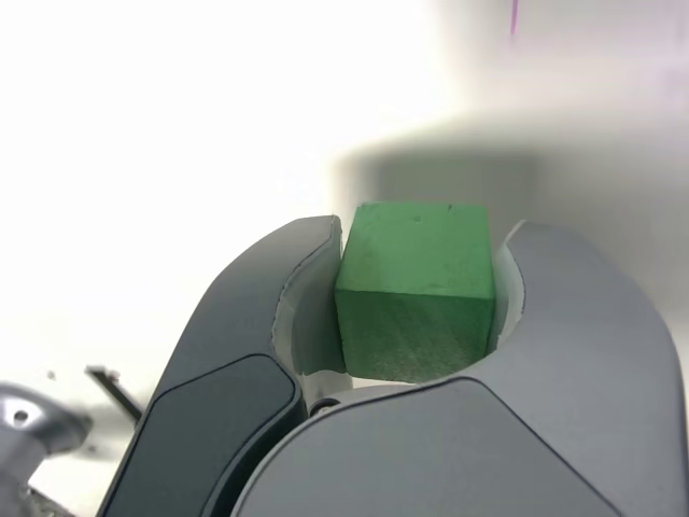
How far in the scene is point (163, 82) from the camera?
0.164 m

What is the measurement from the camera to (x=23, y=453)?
1.188 ft

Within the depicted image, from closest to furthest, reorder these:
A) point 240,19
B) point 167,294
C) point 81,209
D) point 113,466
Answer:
1. point 240,19
2. point 81,209
3. point 167,294
4. point 113,466

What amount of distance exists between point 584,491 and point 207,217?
0.188 metres

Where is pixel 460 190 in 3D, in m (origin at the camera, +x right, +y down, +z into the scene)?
(0.048, -0.028, 0.171)

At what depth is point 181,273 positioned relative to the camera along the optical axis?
234 mm

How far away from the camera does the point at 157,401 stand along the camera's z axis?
0.069 meters

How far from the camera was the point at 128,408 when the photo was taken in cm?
35.5

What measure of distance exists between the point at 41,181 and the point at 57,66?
67 mm

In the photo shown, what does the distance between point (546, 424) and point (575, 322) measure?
2.2 centimetres

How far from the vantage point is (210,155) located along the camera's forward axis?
0.182 meters

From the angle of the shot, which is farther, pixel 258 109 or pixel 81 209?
pixel 81 209

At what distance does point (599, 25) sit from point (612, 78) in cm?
1.8

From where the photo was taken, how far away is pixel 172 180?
0.635ft

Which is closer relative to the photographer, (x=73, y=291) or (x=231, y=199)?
(x=231, y=199)

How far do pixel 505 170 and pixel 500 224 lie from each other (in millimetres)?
25

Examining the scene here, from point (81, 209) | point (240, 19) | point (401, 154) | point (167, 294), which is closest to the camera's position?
point (240, 19)

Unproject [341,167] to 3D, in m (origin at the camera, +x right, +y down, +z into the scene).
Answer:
(0.000, -0.038, 0.174)

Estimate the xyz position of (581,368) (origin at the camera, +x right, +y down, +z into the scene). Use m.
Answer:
(0.035, 0.016, 0.061)

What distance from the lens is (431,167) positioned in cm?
16.7

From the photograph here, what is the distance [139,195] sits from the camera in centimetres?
20.3

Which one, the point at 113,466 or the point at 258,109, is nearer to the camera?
the point at 258,109
